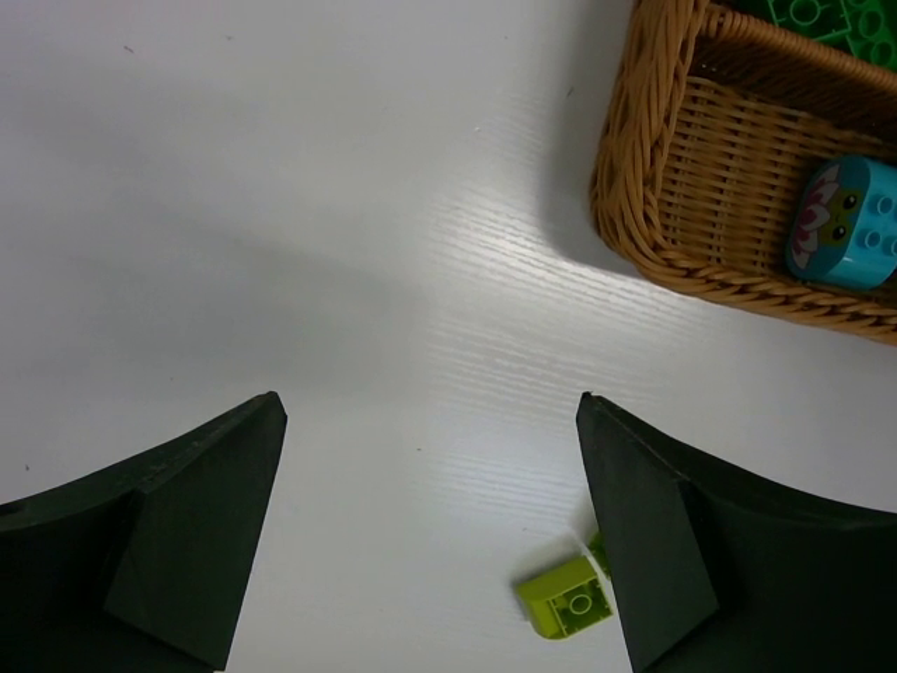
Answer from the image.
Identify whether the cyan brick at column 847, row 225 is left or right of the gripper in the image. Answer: Right
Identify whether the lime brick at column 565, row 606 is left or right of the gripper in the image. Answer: Right
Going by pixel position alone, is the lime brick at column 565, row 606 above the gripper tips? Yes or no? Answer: No
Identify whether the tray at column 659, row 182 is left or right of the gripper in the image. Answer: Right
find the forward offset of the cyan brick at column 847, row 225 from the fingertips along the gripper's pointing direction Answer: 5.0 in
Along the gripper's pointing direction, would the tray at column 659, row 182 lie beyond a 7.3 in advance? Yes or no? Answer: No
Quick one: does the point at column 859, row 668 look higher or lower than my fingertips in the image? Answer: Lower
